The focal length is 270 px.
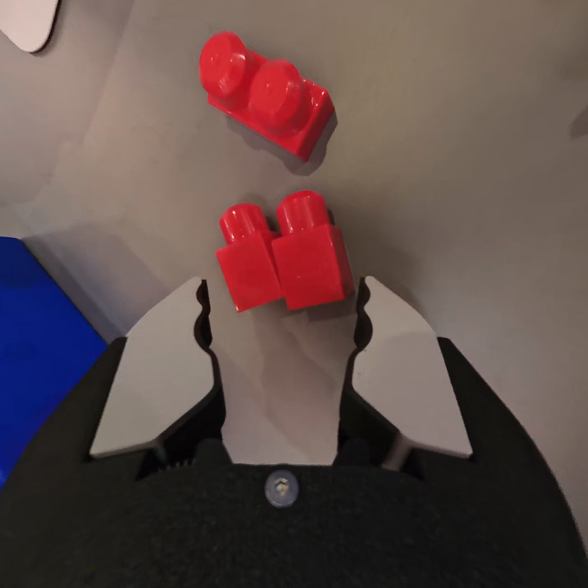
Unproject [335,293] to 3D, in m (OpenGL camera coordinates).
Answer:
(0.020, 0.000, -0.138)

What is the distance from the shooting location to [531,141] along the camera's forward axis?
12.6cm

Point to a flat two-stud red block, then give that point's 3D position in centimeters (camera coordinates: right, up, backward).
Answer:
(267,99), at (-1.2, 8.7, -12.3)

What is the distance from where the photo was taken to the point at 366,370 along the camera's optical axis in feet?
0.25

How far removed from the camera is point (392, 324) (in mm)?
95

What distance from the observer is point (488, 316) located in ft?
0.47

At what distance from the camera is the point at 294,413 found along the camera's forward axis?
0.19 m

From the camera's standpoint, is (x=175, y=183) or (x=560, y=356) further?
(x=175, y=183)

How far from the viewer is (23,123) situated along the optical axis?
0.777ft

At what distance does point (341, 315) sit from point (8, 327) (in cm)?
24.0

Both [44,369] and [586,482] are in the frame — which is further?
[44,369]

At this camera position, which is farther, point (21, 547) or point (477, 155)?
point (477, 155)

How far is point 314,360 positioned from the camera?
17.9 centimetres

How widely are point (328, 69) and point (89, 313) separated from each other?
0.27 metres

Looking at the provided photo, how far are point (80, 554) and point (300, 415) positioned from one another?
0.16 m

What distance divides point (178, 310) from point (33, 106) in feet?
0.91

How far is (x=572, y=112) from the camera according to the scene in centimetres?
12.0

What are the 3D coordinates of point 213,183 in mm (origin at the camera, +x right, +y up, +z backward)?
(-55, 74, -183)
